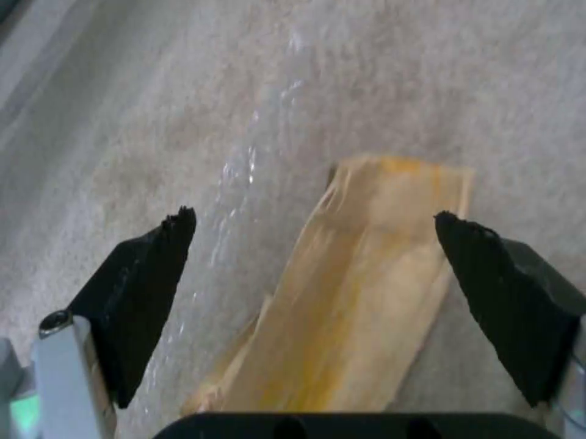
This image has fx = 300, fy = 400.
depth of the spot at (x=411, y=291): 18.4 centimeters.
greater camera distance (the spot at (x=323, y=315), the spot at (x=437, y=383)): The spot at (x=323, y=315).
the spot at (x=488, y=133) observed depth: 19.2 centimeters.
